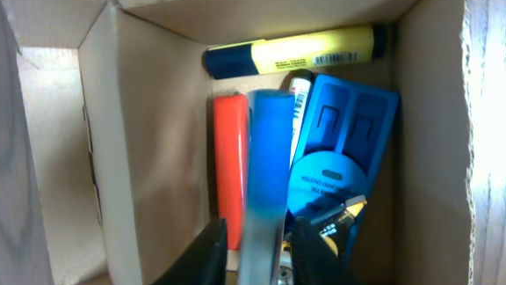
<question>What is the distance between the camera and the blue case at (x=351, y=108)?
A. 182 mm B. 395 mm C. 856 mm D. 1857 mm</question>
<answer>A. 182 mm</answer>
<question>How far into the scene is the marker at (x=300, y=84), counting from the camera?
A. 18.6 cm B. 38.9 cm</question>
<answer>A. 18.6 cm</answer>
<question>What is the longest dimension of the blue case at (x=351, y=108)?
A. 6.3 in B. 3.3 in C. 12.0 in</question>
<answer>B. 3.3 in</answer>
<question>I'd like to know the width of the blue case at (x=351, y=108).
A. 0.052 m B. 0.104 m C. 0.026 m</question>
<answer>A. 0.052 m</answer>
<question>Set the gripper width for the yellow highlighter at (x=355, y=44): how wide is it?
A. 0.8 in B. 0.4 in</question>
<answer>A. 0.8 in</answer>
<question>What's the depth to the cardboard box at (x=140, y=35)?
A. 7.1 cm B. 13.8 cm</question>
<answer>B. 13.8 cm</answer>
